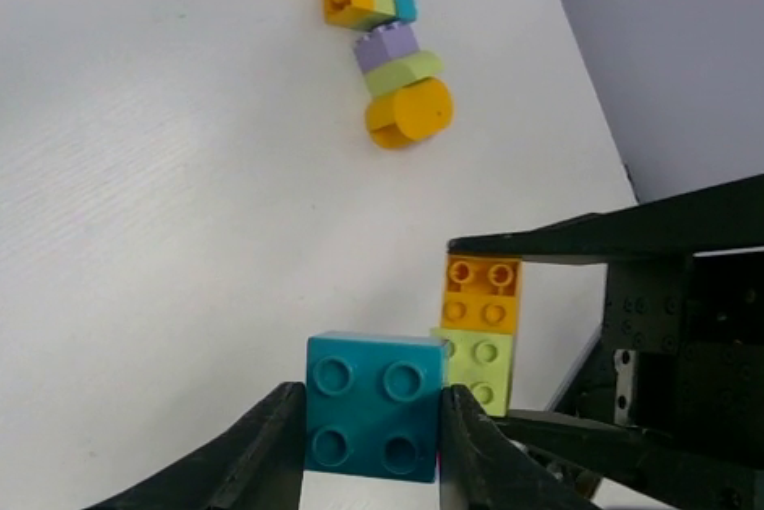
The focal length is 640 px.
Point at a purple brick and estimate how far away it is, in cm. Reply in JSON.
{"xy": [390, 41], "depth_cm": 43.5}
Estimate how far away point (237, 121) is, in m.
0.389
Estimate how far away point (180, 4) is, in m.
0.365
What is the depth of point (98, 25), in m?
0.335
